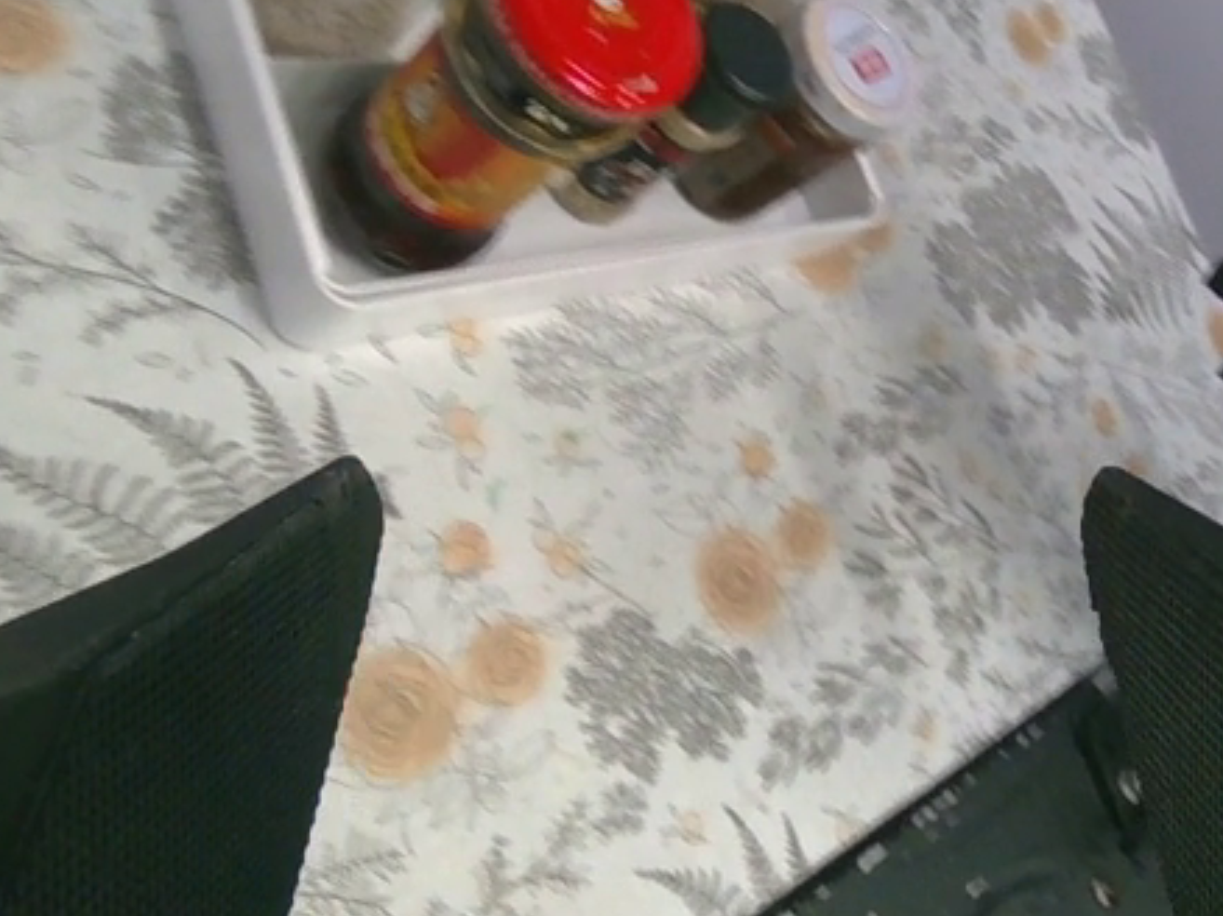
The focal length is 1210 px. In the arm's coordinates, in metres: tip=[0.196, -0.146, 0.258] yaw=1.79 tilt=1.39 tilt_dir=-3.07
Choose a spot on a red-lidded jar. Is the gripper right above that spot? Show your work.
Red-lidded jar: at (559, 54)
Spot straight below the gripper: (170, 725)
Offset right in the picture ≈ 0.027 m
Offset up in the picture ≈ 0.153 m
Picture right, in the arm's axes = (cos(yaw), sin(yaw)) = (cos(1.79), sin(1.79)) = (-0.217, 0.976)
Picture up, in the arm's axes = (-sin(yaw), cos(yaw)) = (-0.976, -0.217)
Move = offset right × picture right + offset up × picture up = 0.027 × (-0.217, 0.976) + 0.153 × (-0.976, -0.217) = (-0.155, -0.007) m
Goal = tip + move = (0.196, -0.146) + (-0.155, -0.007) = (0.041, -0.153) m
Length of the move = √((-0.155)² + (-0.007)²) = 0.155 m
Lined up (within 0.02 m)? 0.155 ≥ 0.02, so no
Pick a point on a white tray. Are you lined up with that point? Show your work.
White tray: at (559, 261)
Spot straight below the gripper: (170, 725)
Offset right in the picture ≈ 0.086 m
Offset up in the picture ≈ 0.159 m
Picture right, in the arm's axes = (cos(yaw), sin(yaw)) = (cos(1.79), sin(1.79)) = (-0.217, 0.976)
Picture up, in the arm's axes = (-sin(yaw), cos(yaw)) = (-0.976, -0.217)
Move = offset right × picture right + offset up × picture up = 0.086 × (-0.217, 0.976) + 0.159 × (-0.976, -0.217) = (-0.174, 0.049) m
Goal = tip + move = (0.196, -0.146) + (-0.174, 0.049) = (0.022, -0.097) m
Length of the move = √((-0.174)² + 0.049²) = 0.181 m
Lined up (within 0.02 m)? 0.181 ≥ 0.02, so no
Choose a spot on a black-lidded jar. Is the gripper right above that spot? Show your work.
Black-lidded jar: at (741, 93)
Spot straight below the gripper: (170, 725)
Offset right in the picture ≈ 0.112 m
Offset up in the picture ≈ 0.202 m
Picture right, in the arm's axes = (cos(yaw), sin(yaw)) = (cos(1.79), sin(1.79)) = (-0.217, 0.976)
Picture up, in the arm's axes = (-sin(yaw), cos(yaw)) = (-0.976, -0.217)
Move = offset right × picture right + offset up × picture up = 0.112 × (-0.217, 0.976) + 0.202 × (-0.976, -0.217) = (-0.221, 0.065) m
Goal = tip + move = (0.196, -0.146) + (-0.221, 0.065) = (-0.025, -0.081) m
Length of the move = √((-0.221)² + 0.065²) = 0.230 m
Lined up (within 0.02 m)? 0.230 ≥ 0.02, so no
